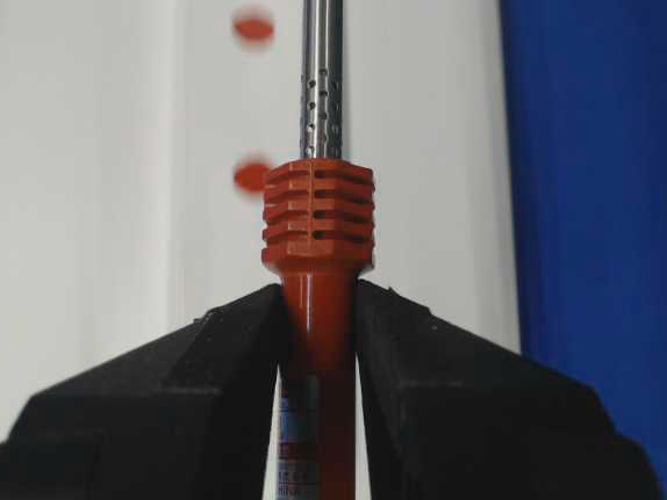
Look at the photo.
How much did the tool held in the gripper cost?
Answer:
Can't tell from the photo.
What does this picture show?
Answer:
Two black gripper fingers hold a tool with a reddish-orange handle and a perforated metal shaft, against a blurry white and blue background.
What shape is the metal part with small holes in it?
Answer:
It is a long, straight cylinder.
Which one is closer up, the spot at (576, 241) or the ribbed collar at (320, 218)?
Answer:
The ribbed collar at (320, 218)
